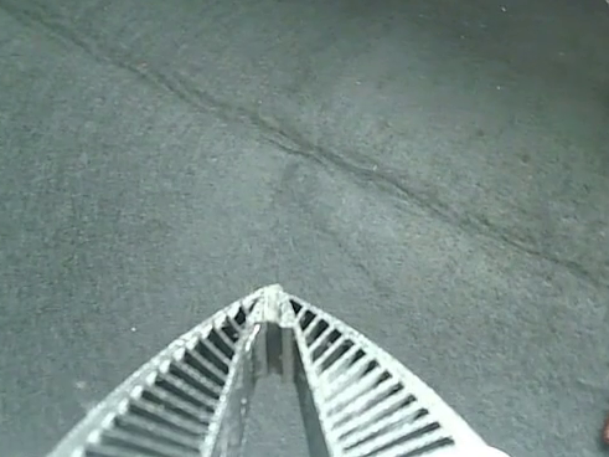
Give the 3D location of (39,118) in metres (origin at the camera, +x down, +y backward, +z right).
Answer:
(-0.053, -0.279, -0.128)

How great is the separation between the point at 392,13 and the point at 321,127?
0.284 feet

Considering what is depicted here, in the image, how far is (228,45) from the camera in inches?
12.06

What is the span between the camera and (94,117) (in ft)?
0.925

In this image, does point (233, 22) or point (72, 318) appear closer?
point (72, 318)

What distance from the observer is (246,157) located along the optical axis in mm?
279

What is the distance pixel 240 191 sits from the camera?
0.888 feet

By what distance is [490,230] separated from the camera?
10.68 inches

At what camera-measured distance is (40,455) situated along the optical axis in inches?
8.51

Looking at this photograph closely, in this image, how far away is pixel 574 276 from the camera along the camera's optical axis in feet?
0.868

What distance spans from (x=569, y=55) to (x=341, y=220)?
6.84 inches

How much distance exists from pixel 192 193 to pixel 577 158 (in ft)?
0.652

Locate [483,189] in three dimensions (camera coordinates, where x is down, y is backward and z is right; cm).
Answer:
(-2.0, -28.0, 9.0)

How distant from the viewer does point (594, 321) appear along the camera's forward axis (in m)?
0.256

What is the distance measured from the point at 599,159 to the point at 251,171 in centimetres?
18.3

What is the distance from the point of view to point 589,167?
0.291 m

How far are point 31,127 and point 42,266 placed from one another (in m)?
0.073

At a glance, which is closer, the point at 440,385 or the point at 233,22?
the point at 440,385

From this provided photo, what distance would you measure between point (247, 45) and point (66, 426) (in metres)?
0.204

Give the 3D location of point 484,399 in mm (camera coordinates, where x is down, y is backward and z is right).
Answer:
(72, -237, 76)

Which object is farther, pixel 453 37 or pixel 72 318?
pixel 453 37
